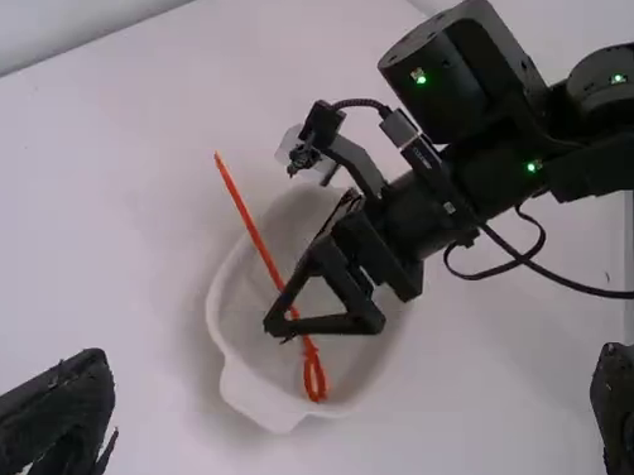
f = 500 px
I'm aiming for the shallow white plastic dish @ 234,372: left or right from here? -> left
What's the remaining forward stroke to the shallow white plastic dish @ 234,372? (in cm) -> 16.5
